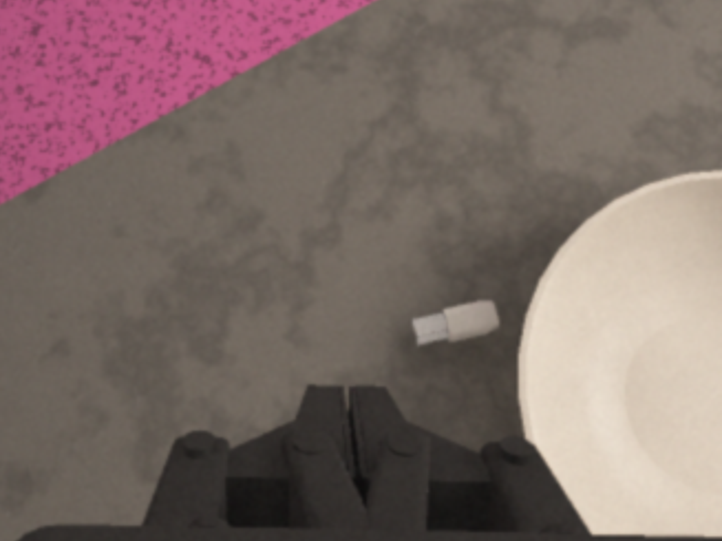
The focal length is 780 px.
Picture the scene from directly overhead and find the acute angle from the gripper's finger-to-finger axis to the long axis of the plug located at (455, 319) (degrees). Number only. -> 13
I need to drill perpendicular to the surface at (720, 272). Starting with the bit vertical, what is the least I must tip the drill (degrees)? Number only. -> 29
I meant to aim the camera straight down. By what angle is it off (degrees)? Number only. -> 13
